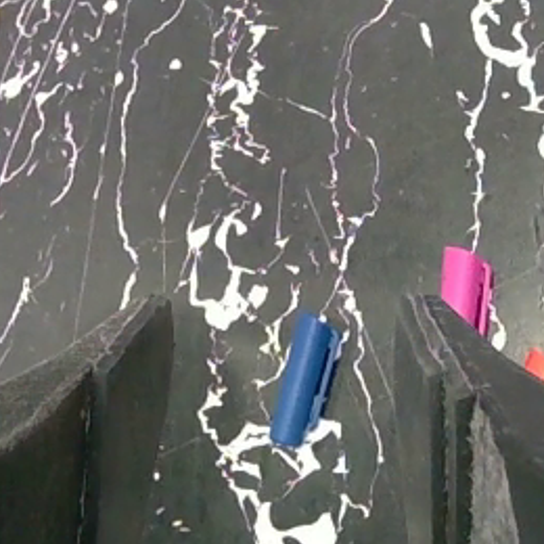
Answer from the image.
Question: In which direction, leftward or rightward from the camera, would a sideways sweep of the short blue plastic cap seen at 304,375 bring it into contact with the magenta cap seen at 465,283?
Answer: rightward

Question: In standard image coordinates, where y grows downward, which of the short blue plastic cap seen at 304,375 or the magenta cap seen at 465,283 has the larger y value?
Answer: the short blue plastic cap

